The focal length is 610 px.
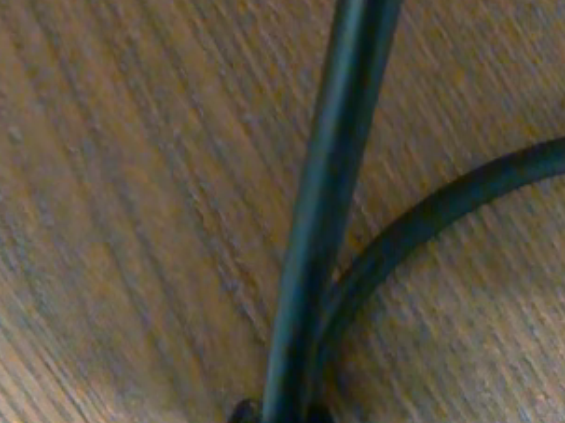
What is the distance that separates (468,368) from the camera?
9.9 cm

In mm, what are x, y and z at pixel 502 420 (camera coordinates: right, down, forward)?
(37, 35, 99)

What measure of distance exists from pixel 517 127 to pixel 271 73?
0.042 metres

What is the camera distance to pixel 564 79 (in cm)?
9.9

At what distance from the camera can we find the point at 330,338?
9.9 centimetres

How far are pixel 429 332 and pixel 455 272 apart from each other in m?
0.011

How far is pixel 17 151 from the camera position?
0.104 metres

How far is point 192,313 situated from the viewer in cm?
10.2

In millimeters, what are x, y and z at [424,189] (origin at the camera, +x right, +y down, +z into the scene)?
(24, -4, 100)

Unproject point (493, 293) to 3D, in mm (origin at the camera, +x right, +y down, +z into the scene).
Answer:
(35, 14, 100)

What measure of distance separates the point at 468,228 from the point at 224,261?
0.041 meters

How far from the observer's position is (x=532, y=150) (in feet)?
0.318

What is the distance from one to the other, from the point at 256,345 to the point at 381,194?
0.033 metres

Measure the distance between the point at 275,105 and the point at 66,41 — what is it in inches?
1.46

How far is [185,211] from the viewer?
102mm

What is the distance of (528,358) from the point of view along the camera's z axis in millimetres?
99

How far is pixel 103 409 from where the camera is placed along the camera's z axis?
0.102 meters

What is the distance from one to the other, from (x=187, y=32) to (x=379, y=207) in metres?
0.044
